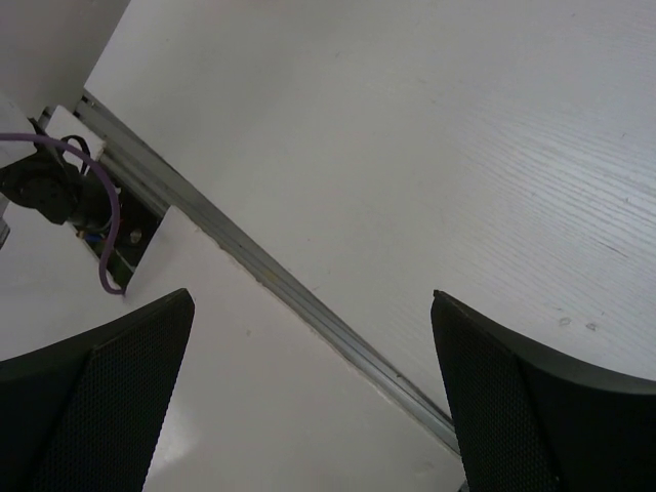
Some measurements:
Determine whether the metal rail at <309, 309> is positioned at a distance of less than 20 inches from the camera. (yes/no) yes
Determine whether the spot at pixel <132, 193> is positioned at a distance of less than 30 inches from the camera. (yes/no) yes
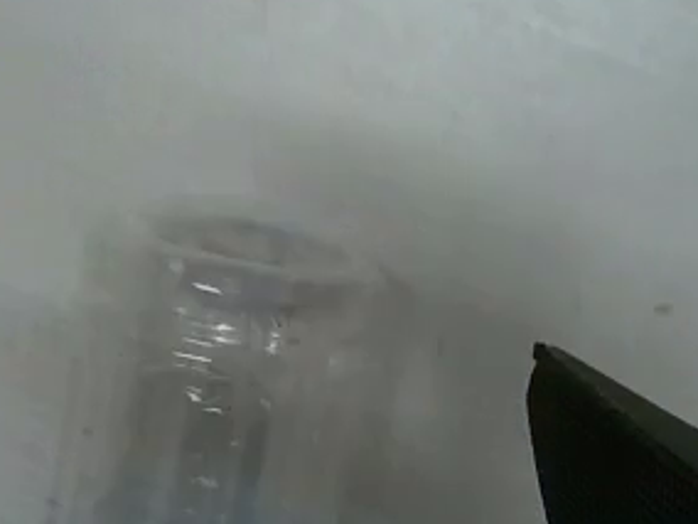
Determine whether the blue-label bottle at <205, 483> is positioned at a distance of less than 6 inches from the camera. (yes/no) no
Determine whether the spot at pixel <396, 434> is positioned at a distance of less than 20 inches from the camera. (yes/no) yes
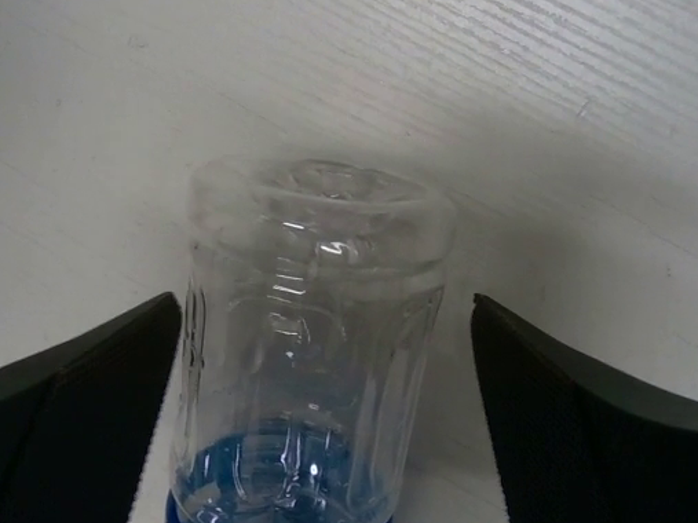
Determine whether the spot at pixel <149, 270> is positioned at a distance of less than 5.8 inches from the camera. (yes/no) no
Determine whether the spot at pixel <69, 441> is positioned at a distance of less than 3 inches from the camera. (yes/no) no
